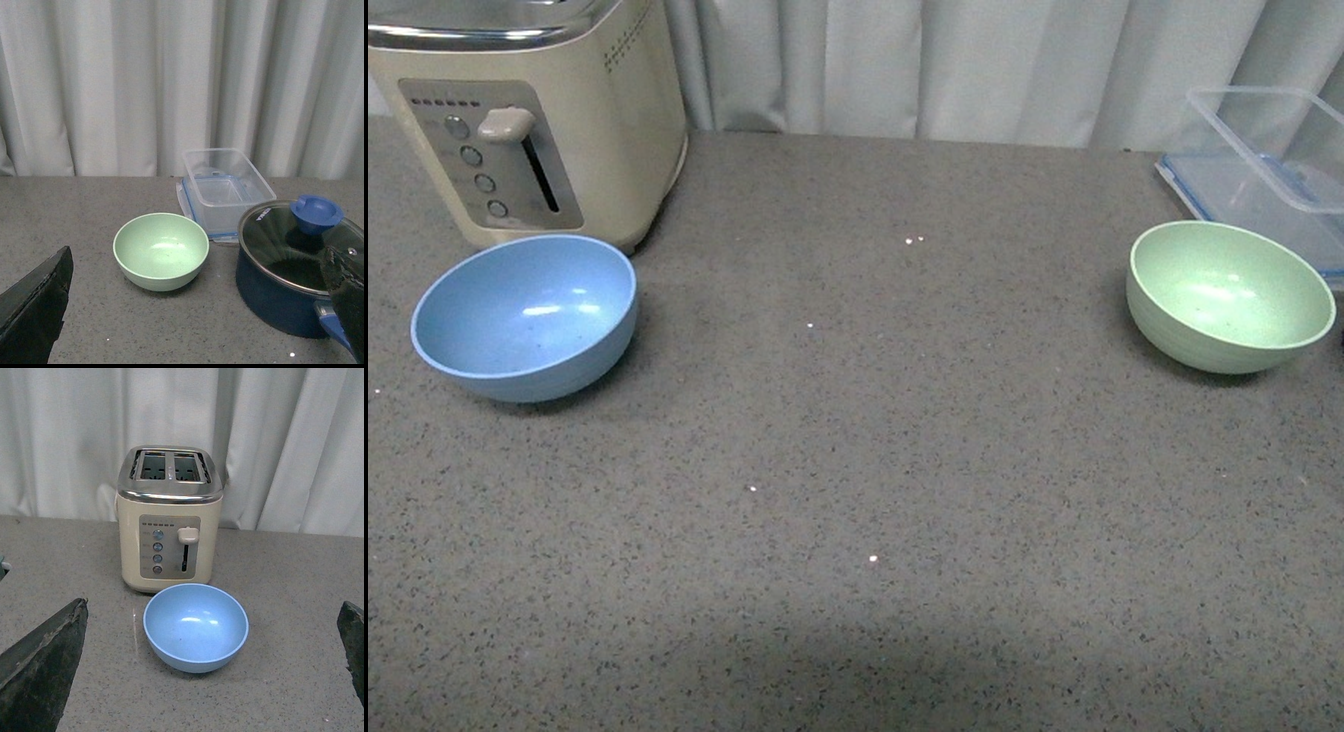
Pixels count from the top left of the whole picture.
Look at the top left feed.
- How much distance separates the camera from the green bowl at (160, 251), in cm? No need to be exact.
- 48 centimetres
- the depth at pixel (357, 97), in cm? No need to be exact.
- 64 centimetres
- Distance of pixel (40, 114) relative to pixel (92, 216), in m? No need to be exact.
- 0.24 metres
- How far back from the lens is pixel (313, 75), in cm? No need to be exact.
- 62 centimetres
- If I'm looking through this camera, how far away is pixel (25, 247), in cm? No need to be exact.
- 50 centimetres
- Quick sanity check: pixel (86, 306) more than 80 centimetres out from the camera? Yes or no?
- no
